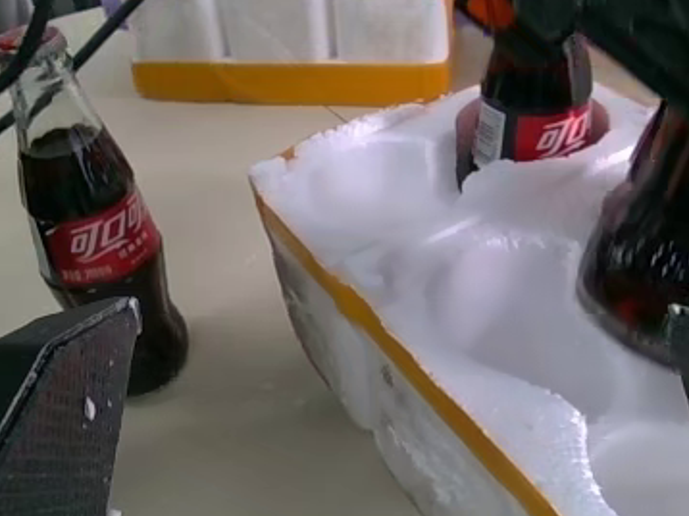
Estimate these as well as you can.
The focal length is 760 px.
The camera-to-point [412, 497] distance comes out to 300 millimetres.
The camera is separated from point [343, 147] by 345 millimetres.
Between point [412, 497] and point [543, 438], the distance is 101 millimetres.
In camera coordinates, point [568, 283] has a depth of 288 millimetres.
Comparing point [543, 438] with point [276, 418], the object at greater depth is point [276, 418].
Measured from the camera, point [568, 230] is 295 millimetres away.
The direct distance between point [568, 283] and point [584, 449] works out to 90 millimetres.
